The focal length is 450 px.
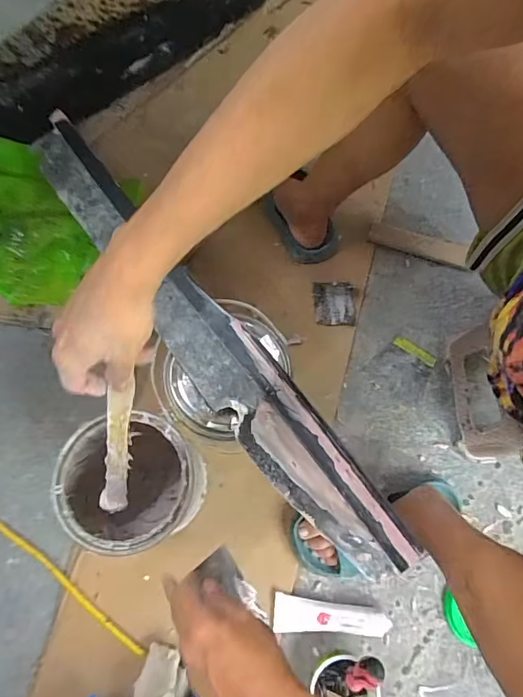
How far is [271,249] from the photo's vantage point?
2.729 ft

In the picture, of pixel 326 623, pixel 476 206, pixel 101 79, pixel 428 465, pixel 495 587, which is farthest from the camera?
pixel 101 79

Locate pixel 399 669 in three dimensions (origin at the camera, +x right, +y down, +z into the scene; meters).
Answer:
(0.203, 0.473, 0.670)

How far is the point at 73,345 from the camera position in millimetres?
319

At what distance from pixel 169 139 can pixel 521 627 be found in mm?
946

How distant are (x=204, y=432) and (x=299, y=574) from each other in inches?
12.77

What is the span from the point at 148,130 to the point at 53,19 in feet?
1.16

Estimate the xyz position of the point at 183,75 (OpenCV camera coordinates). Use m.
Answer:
(-0.165, -0.574, 0.956)

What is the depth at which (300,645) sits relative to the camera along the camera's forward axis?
682mm

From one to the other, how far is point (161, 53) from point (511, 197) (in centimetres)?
81.1

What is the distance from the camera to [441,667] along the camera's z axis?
0.67m

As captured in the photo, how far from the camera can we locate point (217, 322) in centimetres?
55.9

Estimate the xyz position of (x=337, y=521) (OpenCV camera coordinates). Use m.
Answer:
(0.081, 0.186, 0.487)

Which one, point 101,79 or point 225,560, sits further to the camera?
point 101,79

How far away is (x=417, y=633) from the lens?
0.68 meters

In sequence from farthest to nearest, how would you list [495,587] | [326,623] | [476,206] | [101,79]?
[101,79], [326,623], [476,206], [495,587]

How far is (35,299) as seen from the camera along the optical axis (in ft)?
2.56

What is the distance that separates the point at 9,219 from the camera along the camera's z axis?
0.82 meters

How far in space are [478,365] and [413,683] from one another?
19.83 inches

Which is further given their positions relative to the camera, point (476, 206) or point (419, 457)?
point (419, 457)

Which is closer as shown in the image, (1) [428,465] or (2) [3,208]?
(1) [428,465]

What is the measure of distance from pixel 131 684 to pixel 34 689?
145 millimetres

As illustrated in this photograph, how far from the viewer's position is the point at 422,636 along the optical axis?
680 millimetres
